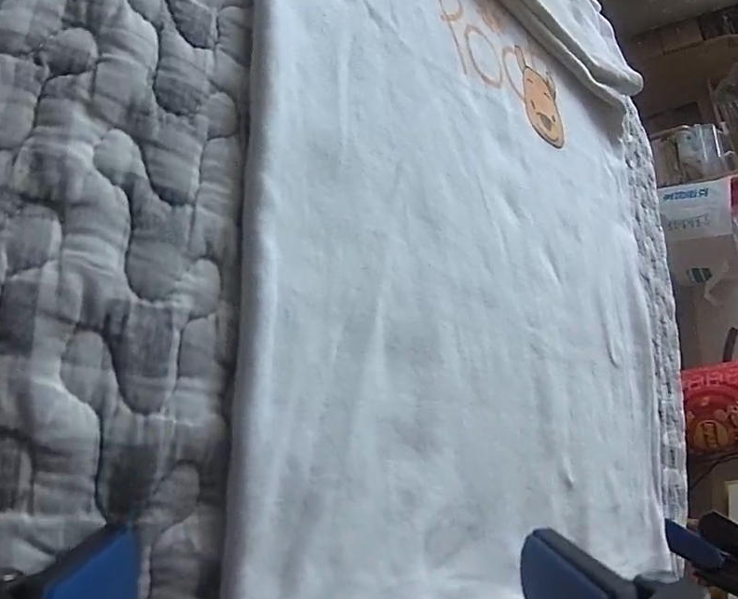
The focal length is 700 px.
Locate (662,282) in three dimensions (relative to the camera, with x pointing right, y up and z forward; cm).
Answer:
(24.4, 1.8, 54.7)

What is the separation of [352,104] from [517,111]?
15.1 centimetres

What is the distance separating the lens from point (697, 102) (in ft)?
7.73

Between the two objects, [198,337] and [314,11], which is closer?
[198,337]

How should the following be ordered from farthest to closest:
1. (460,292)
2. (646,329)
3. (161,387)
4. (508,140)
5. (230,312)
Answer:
(646,329), (508,140), (460,292), (230,312), (161,387)

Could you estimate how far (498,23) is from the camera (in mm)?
367

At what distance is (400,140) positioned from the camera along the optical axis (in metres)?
0.26

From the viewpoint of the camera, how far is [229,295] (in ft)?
0.58

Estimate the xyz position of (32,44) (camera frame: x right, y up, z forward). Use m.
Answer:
(-0.079, 0.064, 0.147)

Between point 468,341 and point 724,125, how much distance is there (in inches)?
90.61

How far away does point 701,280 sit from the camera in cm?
192.6

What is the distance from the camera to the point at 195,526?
0.516 feet

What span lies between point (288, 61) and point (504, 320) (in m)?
0.14

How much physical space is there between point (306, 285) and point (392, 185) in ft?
0.22

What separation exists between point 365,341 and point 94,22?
121 mm

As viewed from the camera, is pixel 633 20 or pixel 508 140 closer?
pixel 508 140

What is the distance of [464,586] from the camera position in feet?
0.76

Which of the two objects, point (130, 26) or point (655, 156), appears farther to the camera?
point (655, 156)

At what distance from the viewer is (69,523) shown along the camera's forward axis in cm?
13.0

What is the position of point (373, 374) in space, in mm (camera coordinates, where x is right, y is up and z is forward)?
(1, -23, 213)

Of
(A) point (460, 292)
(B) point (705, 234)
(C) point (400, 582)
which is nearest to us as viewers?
(C) point (400, 582)

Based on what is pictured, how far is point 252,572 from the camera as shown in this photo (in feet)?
0.52

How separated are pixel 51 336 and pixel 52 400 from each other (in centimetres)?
1.3
